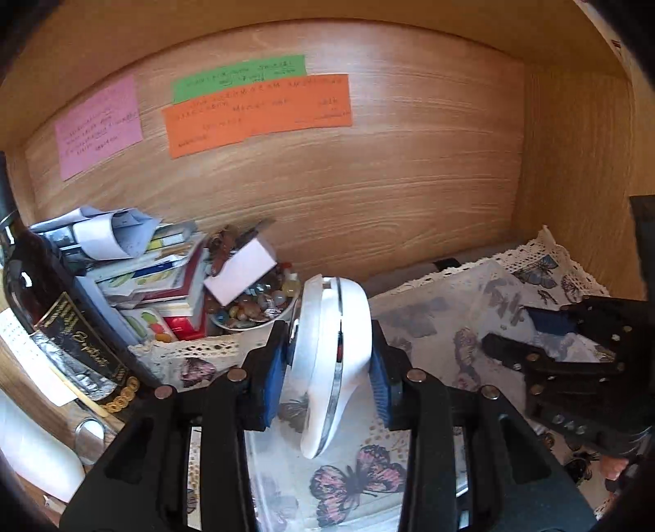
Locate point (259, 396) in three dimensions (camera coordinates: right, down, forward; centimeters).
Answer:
(-2.1, 4.2, 6.9)

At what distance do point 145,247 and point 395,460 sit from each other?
0.965 ft

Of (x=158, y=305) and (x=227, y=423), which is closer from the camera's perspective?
(x=227, y=423)

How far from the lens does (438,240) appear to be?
1.199 ft

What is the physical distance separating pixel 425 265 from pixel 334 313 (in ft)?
0.911

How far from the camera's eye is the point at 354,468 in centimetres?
14.4

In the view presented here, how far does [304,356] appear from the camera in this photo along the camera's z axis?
0.098m

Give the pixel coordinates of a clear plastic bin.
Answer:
[483,287]

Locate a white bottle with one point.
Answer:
(33, 450)

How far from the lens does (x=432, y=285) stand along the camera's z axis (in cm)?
29.6

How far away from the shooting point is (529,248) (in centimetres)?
31.5

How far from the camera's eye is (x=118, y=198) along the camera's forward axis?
0.722ft

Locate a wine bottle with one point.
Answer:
(53, 315)

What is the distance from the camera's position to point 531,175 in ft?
0.994

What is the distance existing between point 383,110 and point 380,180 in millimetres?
89

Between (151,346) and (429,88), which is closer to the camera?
(151,346)

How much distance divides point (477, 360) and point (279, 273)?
0.771 feet

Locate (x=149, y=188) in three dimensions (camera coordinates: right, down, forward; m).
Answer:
(-0.208, -0.089, 0.229)

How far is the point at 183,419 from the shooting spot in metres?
0.060

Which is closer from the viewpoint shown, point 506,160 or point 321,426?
point 321,426
